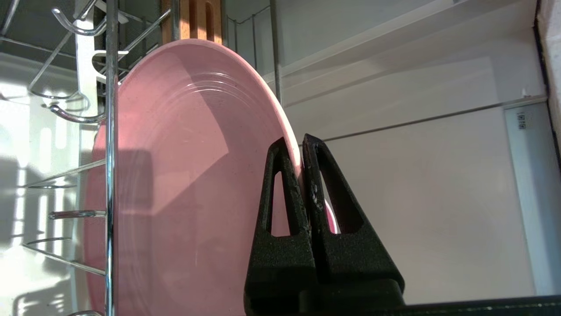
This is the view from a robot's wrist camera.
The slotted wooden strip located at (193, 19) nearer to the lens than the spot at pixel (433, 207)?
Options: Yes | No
Yes
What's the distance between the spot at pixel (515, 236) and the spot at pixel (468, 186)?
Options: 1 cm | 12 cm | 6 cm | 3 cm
6 cm
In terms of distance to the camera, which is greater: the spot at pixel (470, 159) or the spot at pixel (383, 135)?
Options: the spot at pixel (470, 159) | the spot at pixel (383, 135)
the spot at pixel (383, 135)
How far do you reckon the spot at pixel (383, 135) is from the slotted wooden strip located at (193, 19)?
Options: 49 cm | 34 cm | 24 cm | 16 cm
24 cm
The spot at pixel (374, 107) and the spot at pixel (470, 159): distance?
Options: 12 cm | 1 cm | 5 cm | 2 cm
12 cm
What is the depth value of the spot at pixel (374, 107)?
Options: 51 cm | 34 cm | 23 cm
34 cm
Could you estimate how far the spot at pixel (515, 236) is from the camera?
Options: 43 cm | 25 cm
25 cm
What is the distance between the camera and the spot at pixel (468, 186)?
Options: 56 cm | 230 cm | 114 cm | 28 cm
28 cm
